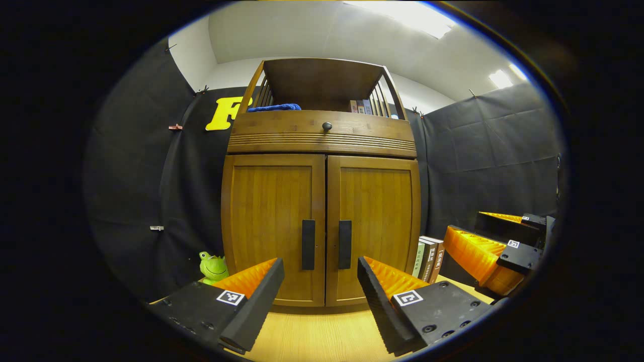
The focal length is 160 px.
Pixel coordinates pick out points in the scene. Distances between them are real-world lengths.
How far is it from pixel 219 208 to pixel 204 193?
0.138 m

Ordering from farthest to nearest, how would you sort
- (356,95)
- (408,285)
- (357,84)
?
(356,95), (357,84), (408,285)

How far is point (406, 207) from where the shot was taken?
16.22 inches

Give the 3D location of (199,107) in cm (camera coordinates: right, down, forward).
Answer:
(-91.0, -64.9, 82.3)

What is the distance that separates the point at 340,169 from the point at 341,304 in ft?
1.585

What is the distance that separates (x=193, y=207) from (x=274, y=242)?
2.402 feet

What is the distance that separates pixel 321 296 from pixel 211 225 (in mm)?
761

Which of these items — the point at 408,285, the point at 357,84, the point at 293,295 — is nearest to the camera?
the point at 408,285

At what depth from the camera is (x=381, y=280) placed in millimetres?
92

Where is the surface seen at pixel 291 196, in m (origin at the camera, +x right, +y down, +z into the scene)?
(-0.073, 0.038, 0.402)

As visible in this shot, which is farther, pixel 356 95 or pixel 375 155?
pixel 356 95

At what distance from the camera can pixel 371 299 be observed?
82 millimetres

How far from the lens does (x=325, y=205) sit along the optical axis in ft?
1.351

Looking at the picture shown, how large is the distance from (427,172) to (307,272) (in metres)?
1.259

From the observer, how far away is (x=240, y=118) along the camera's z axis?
1.393ft

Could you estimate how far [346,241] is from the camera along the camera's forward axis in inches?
14.10

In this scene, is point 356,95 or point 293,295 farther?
point 356,95

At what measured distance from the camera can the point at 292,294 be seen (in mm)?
370

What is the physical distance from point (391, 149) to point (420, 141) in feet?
3.386

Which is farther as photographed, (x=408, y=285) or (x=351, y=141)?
(x=351, y=141)

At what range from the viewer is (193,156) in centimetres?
77.1

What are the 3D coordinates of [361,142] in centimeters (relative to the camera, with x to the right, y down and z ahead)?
(11.4, -12.9, 42.4)

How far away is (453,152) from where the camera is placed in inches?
34.61
